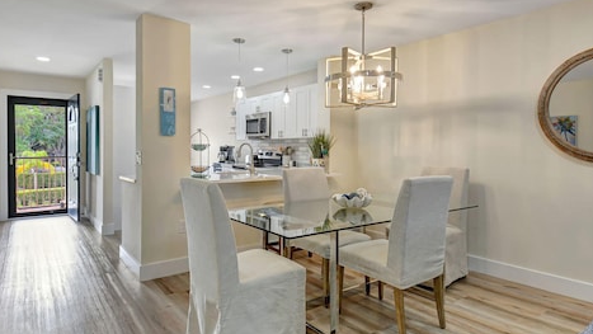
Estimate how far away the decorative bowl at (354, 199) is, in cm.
306.1
